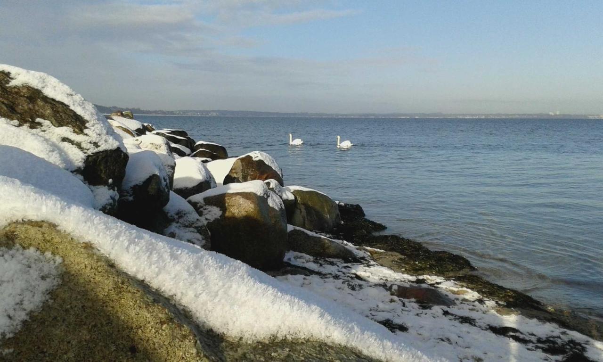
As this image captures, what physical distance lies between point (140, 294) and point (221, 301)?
468mm

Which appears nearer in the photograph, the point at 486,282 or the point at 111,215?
the point at 111,215

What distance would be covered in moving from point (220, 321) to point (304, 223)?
1034 cm

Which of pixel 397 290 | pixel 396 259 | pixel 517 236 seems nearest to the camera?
pixel 397 290

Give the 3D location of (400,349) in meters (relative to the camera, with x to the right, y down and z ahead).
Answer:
(0.64, 1.08, 2.82)

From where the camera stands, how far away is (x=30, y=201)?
2523 millimetres

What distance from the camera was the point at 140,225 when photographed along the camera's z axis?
22.1 ft

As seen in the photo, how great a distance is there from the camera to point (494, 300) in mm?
8422

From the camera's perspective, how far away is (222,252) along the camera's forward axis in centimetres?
809

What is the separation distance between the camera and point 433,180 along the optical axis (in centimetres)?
2375

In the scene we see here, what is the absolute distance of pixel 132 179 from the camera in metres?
6.53

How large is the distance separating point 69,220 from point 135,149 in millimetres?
6235

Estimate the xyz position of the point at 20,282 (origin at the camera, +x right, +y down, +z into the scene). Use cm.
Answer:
(-147, 53, 231)

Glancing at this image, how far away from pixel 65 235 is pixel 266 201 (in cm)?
617

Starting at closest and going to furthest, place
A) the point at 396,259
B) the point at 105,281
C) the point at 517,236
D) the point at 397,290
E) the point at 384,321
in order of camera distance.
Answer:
the point at 105,281 → the point at 384,321 → the point at 397,290 → the point at 396,259 → the point at 517,236

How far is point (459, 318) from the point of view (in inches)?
287

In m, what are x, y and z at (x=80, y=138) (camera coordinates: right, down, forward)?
(-2.74, -0.53, 5.45)

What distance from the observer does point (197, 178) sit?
9930 mm

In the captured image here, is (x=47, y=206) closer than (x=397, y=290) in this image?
Yes

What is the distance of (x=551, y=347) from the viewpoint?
659 centimetres

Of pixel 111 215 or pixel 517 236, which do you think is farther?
pixel 517 236

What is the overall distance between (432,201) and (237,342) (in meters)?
16.7

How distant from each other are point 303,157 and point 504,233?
24.4 metres
